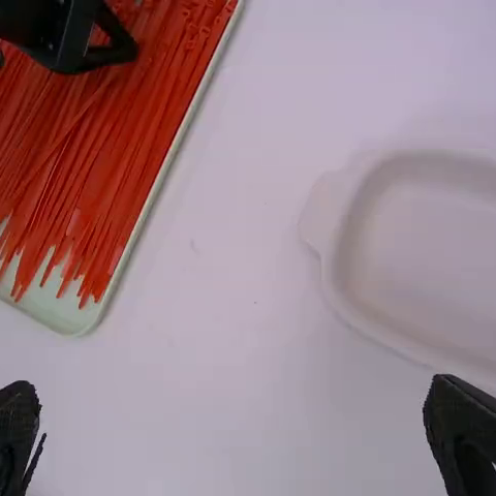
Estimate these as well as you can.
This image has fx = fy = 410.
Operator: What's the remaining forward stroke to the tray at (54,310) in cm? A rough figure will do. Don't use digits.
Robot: Twenty-four centimetres.
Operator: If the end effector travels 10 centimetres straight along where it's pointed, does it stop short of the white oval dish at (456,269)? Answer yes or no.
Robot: Yes.
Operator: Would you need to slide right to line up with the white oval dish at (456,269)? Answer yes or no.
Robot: Yes.
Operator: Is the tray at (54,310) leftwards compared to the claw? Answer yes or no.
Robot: Yes.
